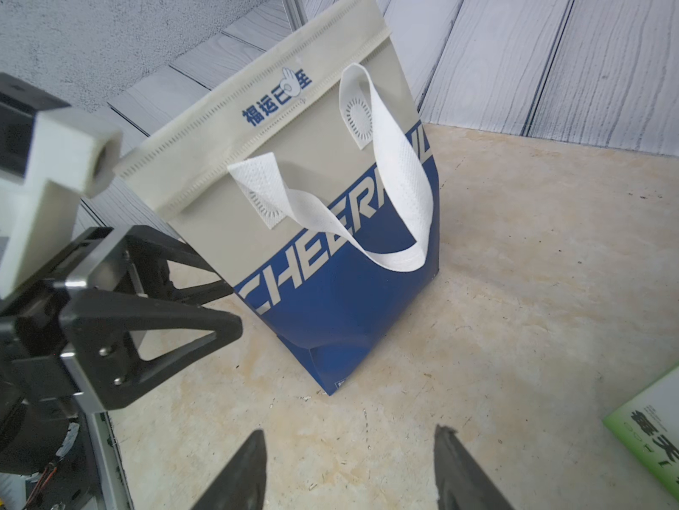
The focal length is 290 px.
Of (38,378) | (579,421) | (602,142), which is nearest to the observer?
(38,378)

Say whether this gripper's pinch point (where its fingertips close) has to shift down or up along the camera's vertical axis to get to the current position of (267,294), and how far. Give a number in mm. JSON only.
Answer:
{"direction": "up", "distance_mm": 30}

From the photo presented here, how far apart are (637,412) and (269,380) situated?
1.069ft

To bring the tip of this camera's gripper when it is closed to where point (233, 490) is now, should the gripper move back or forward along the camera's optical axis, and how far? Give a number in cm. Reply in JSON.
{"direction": "back", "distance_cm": 2.6}

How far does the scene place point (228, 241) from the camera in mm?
176

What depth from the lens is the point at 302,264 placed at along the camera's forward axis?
20.5 cm

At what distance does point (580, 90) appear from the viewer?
397 mm

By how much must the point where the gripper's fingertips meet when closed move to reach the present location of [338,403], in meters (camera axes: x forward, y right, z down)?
(0.198, -0.005, 0.089)

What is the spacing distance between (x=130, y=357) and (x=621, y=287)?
416 millimetres

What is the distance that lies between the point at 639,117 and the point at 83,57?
80.6 centimetres

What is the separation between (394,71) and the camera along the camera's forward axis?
211mm

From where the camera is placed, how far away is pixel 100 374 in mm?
148

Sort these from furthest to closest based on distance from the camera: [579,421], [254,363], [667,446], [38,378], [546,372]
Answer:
[254,363], [546,372], [579,421], [667,446], [38,378]

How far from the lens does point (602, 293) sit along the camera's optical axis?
276 millimetres

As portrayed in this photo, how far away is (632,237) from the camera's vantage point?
0.993 feet

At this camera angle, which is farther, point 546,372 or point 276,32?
point 276,32

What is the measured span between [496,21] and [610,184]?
26.2 centimetres

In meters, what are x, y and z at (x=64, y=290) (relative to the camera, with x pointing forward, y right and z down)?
(0.147, -0.136, 0.017)

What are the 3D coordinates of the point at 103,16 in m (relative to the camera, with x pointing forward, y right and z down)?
(0.475, -0.360, -0.339)

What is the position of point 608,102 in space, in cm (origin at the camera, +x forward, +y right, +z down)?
(38.4, 36.8, -19.4)

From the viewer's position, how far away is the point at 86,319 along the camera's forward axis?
0.135 metres

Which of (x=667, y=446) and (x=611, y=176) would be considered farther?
(x=611, y=176)

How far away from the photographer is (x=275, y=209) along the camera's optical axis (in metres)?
0.185

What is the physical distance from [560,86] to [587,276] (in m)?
0.279

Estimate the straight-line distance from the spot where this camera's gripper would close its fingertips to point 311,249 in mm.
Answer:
130

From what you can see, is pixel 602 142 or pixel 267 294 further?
pixel 602 142

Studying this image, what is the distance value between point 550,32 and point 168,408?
666mm
